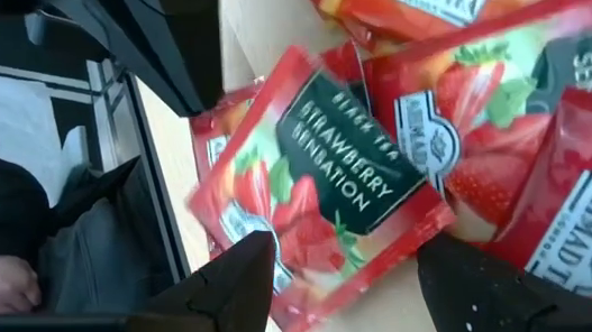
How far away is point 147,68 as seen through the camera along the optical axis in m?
0.130

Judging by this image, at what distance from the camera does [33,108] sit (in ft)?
6.652

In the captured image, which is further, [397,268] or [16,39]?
[16,39]

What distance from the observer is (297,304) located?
122mm

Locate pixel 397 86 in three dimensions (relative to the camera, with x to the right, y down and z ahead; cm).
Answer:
(3.2, -2.5, 11.6)

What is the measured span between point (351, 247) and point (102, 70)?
9.134ft

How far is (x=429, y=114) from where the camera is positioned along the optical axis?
11.0 cm

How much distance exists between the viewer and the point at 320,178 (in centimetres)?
11.1

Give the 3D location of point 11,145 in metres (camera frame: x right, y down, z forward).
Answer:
(-1.346, -0.097, 1.790)

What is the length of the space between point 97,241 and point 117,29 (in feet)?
1.915

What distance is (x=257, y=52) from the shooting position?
173 millimetres

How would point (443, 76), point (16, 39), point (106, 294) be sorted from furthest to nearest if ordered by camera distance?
1. point (16, 39)
2. point (106, 294)
3. point (443, 76)

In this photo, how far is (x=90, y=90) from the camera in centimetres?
240.7

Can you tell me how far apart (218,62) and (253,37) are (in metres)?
0.044

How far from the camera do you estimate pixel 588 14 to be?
8.5 centimetres

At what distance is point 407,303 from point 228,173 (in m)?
0.075

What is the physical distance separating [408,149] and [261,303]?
6.2cm

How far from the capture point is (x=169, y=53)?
0.407ft

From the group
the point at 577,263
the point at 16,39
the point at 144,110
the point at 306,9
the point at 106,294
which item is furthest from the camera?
the point at 16,39

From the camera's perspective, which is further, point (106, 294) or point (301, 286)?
point (106, 294)

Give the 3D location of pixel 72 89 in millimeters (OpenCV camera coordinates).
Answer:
(-1375, -473, 2327)

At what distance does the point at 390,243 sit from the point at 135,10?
10.6 centimetres

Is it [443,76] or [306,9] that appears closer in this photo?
[443,76]
